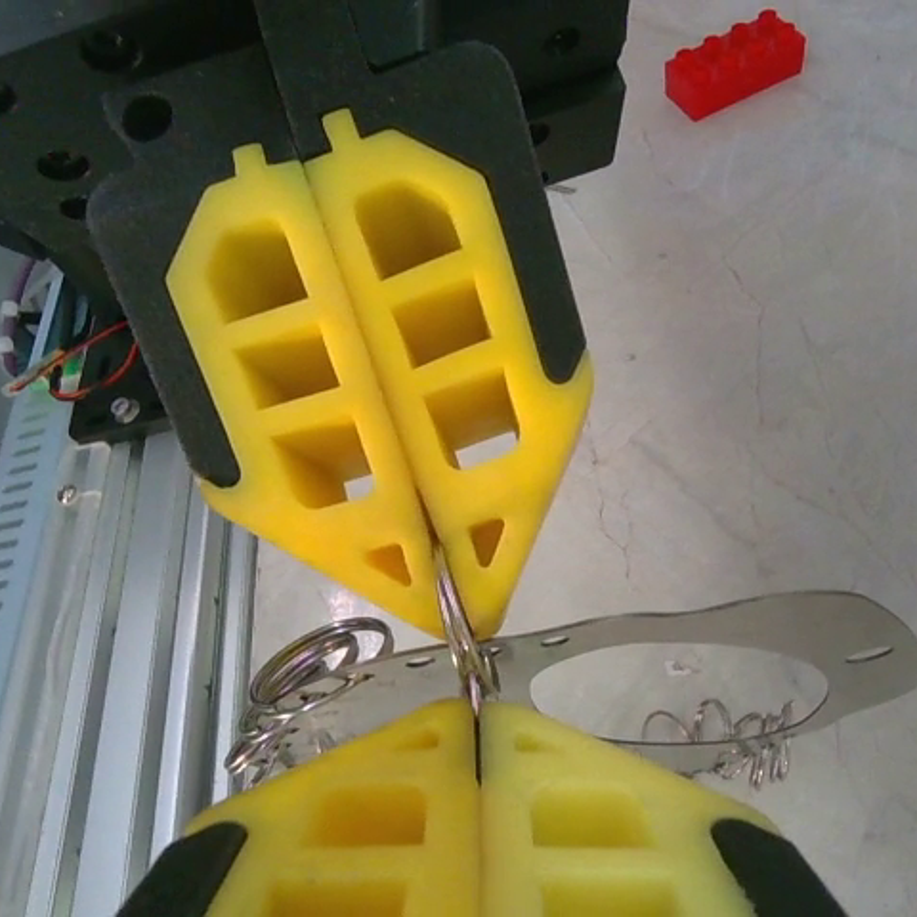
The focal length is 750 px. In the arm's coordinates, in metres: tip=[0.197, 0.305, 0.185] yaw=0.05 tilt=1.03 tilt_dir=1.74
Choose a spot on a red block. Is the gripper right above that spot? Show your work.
Red block: at (736, 65)
Where the gripper would land: (585, 854)
Error right in the image ≈ 0.111 m
Error up in the image ≈ 0.354 m
Image right, in the arm's axes = (cos(yaw), sin(yaw)) = (cos(0.05), sin(0.05)) = (0.999, 0.050)
Image up, in the arm's axes = (-sin(yaw), cos(yaw)) = (-0.050, 0.999)
Move = error right × image right + error up × image up = 0.111 × (0.999, 0.050) + 0.354 × (-0.050, 0.999) = (0.093, 0.359) m
New position = tip + move = (0.197, 0.305) + (0.093, 0.359) = (0.290, 0.664) m
Distance to move = √(0.093² + 0.359²) = 0.371 m
Lined up (within 0.02 m)? 0.371 ≥ 0.02, so no
